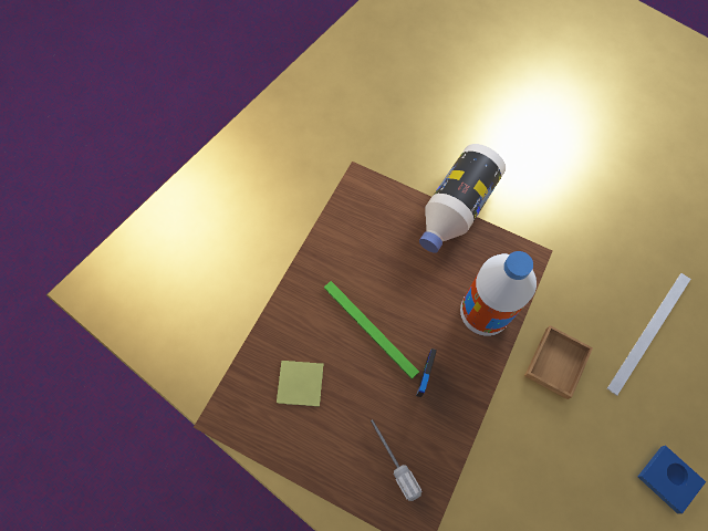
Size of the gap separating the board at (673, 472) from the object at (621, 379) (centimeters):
8.0
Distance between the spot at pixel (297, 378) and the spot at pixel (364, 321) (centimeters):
11.8
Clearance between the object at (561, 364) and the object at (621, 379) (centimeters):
4.0
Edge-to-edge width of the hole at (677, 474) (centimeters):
2.6
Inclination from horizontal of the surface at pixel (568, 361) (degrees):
0
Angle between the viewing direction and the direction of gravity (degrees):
23
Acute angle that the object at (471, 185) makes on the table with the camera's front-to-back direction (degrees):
30
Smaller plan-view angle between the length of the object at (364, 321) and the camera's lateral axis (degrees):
47
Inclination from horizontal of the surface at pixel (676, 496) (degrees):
0
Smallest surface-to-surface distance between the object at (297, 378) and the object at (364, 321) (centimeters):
7.2
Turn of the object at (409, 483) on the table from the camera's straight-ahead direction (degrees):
33
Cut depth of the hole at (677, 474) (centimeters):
0.9
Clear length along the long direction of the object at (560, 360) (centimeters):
6.9
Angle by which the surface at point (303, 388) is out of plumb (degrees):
90
